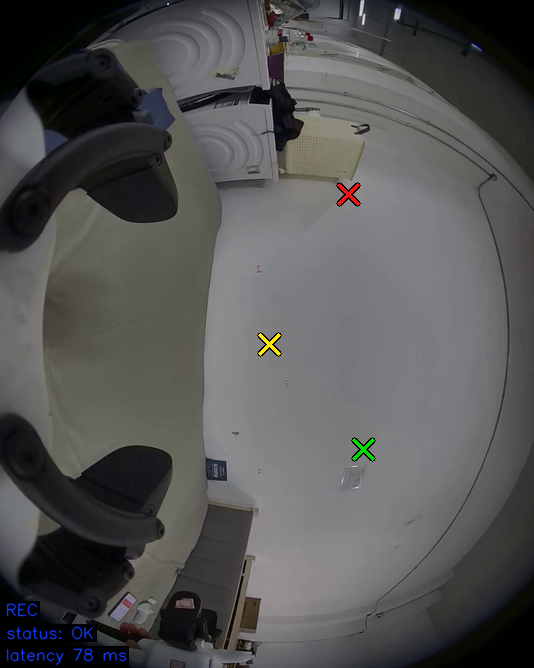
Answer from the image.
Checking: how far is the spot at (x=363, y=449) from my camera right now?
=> 105.8cm.
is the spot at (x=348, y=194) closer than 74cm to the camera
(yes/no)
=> No.
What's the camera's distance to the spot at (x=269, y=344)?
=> 111.5cm.
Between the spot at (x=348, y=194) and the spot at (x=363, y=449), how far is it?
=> 171.1cm.
